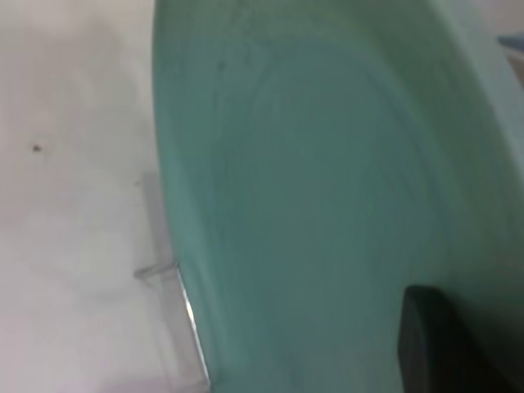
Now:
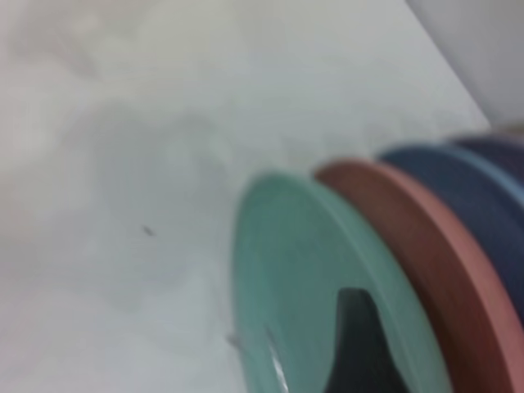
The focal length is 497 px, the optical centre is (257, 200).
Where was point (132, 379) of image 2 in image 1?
[16, 304]
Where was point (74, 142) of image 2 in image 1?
out of view
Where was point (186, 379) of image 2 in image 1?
[79, 305]
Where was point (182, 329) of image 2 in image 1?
[77, 253]
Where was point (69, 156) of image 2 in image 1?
out of view
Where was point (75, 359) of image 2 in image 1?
out of view
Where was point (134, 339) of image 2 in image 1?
[20, 261]
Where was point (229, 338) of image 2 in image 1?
[130, 263]
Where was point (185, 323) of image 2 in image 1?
[80, 247]
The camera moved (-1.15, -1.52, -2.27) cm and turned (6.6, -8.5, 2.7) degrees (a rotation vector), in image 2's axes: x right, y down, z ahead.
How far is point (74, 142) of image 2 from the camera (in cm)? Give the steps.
Match in image 1: out of view, so can't triangulate
Depth ≈ 38.5 cm
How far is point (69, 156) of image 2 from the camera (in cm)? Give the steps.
Match in image 1: out of view, so can't triangulate
Depth ≈ 37.9 cm
